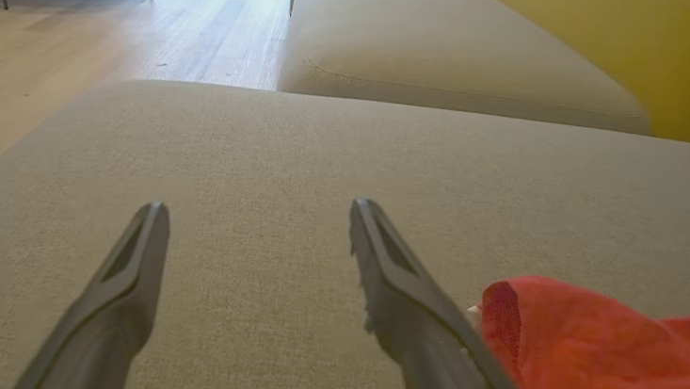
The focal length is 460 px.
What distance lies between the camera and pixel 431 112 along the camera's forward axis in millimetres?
486

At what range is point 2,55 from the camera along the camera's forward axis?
121.5 centimetres

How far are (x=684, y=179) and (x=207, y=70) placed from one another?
1244 millimetres

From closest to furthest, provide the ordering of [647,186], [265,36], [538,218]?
[538,218]
[647,186]
[265,36]

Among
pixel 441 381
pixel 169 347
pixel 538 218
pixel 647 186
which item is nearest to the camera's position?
pixel 441 381

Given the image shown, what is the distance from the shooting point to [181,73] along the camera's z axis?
4.364ft

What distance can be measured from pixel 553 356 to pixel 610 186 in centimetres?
23.9

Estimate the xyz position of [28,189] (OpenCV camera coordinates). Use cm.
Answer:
(-22.1, -0.1, 28.8)

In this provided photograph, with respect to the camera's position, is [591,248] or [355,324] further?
[591,248]

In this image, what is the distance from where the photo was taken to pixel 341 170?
0.360 metres

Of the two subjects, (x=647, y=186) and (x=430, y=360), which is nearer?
(x=430, y=360)

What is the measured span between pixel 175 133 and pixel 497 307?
0.890 ft

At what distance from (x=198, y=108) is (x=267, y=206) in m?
0.161

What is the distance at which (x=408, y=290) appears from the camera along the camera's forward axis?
0.267 ft

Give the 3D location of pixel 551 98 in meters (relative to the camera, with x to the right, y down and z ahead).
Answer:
(0.314, -0.151, 0.760)

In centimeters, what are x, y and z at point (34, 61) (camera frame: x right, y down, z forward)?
(-95.2, -40.4, 122.6)

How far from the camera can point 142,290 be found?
76 mm

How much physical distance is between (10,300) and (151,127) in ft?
0.633

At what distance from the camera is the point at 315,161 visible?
36.3 centimetres

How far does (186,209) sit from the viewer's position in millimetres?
293

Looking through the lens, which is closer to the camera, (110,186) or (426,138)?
(110,186)

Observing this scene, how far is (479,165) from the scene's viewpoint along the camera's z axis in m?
0.400

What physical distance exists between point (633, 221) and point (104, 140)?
1.336 feet
